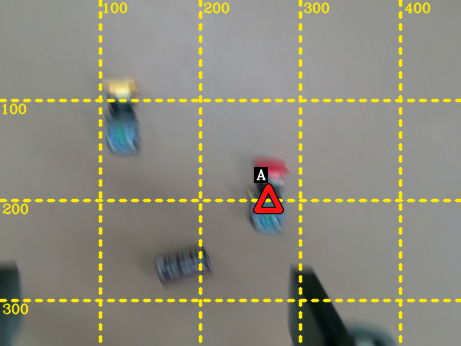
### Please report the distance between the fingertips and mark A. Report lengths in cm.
38.7 centimeters

